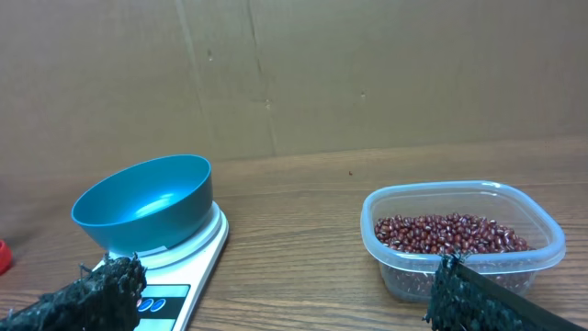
Imagine wiping the image blank with a sideways stroke beginning at the right border. Does the white scale located at (180, 266) vanish ahead of the centre point? Format: JSON

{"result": "no"}

A puck slides from the white scale located at (180, 266) horizontally toward the left border of the image. Will it go over the image's central vertical line? Format: JSON

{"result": "no"}

If the blue bowl located at (125, 210) were knocked straight sideways toward the farther of the photo's left and right edges, which edge would it head for, right or left? Format: JSON

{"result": "right"}

